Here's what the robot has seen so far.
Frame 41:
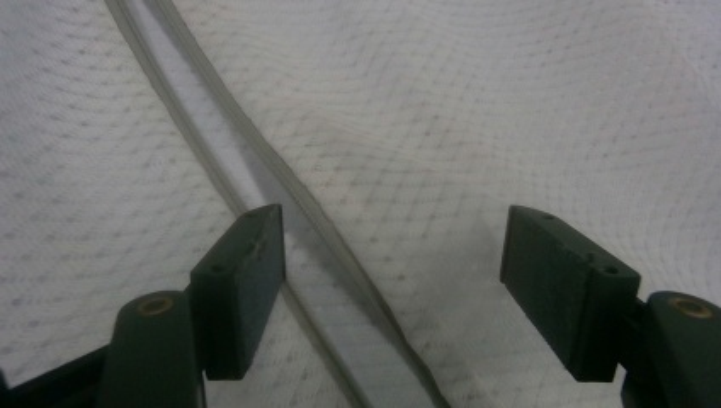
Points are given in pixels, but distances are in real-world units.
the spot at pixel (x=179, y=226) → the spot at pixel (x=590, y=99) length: 19 cm.
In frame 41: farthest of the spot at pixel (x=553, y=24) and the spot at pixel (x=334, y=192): The spot at pixel (x=553, y=24).
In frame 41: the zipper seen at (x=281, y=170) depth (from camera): 14 cm.
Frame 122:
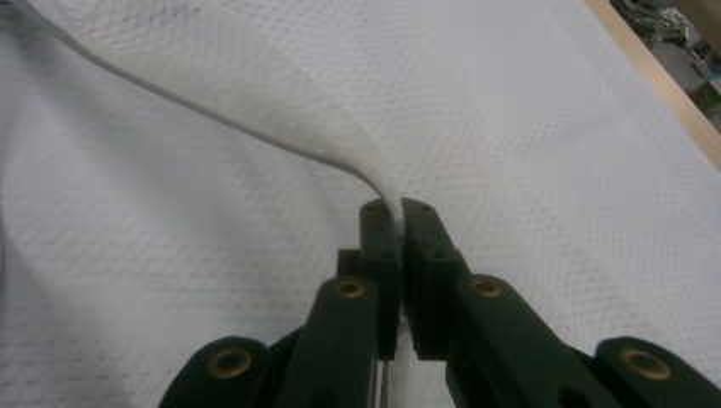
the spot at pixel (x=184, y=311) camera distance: 15 cm.
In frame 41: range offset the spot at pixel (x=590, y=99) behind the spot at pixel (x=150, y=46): 3 cm.
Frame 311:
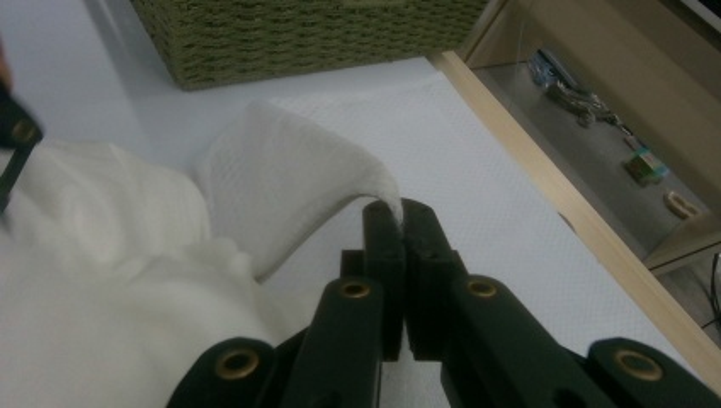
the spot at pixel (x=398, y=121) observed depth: 39 cm.
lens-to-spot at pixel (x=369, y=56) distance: 40 cm.
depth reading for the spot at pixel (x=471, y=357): 6 cm.
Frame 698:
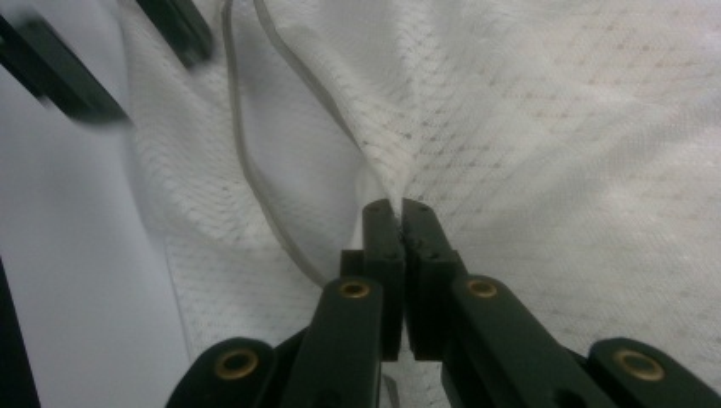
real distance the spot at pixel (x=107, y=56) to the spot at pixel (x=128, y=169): 8 cm.
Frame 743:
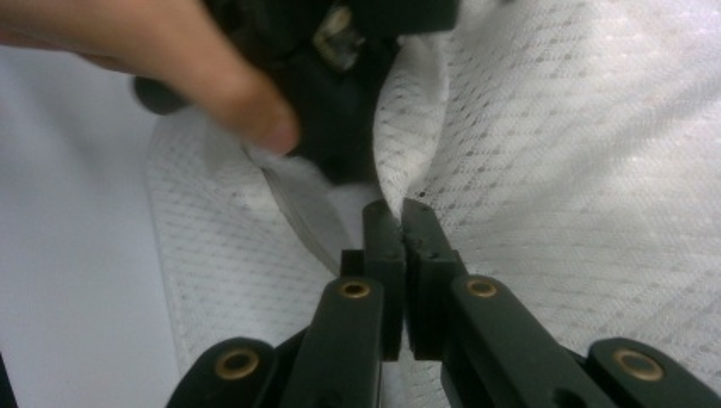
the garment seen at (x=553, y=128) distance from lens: 16 cm.
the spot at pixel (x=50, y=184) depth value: 18 cm.
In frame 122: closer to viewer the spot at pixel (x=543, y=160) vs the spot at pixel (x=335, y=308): The spot at pixel (x=335, y=308).
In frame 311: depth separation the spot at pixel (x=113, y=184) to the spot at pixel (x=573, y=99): 183 cm.
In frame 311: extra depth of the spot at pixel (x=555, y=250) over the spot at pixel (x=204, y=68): 5 cm.
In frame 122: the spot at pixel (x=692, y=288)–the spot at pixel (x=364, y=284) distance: 29 cm.
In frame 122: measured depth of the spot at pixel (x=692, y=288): 25 cm.
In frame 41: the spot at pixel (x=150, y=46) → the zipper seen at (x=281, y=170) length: 7 cm.
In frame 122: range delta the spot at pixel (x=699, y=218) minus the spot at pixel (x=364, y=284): 20 cm.
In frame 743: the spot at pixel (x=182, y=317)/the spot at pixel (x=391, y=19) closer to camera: The spot at pixel (x=391, y=19).
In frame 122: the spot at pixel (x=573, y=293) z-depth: 21 cm.
